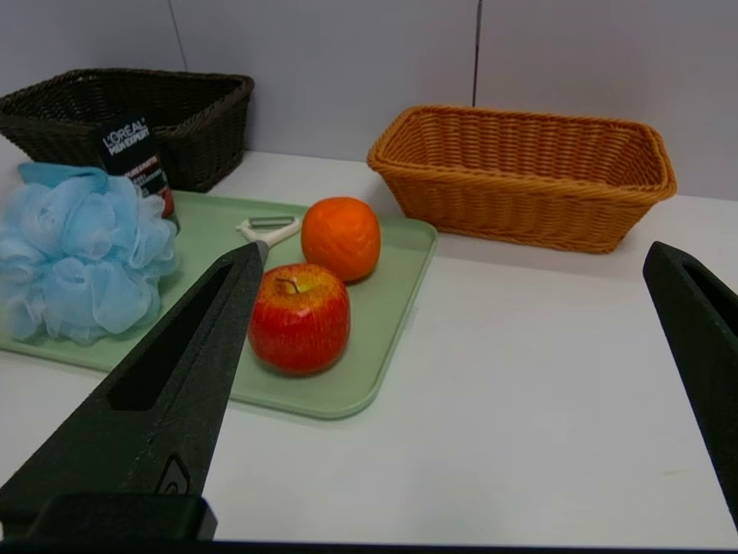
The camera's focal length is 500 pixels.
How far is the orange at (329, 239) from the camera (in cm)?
43.7
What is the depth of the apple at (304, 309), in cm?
36.0
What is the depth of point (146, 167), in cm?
50.1
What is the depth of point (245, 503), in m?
0.299
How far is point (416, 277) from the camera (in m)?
0.478
